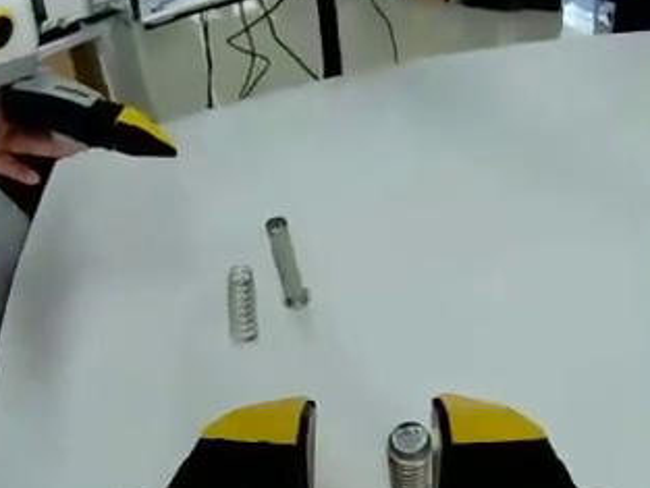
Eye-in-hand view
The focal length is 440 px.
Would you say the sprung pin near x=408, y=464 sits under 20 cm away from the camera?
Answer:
yes
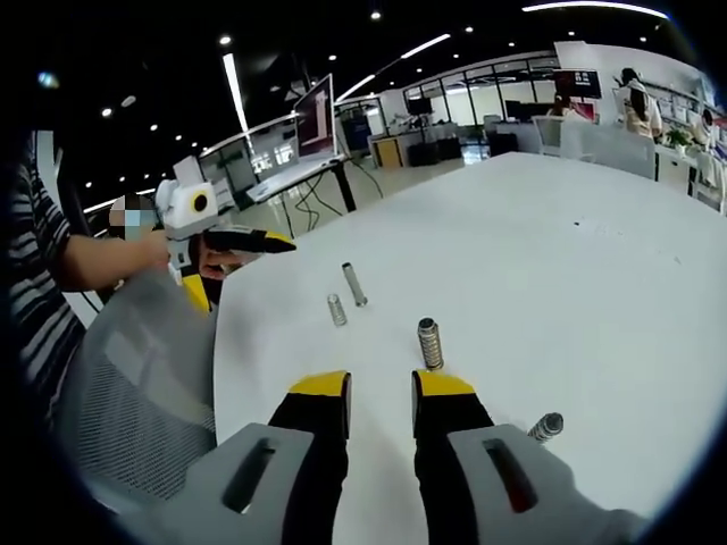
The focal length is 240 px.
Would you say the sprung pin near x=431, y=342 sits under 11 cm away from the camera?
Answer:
no
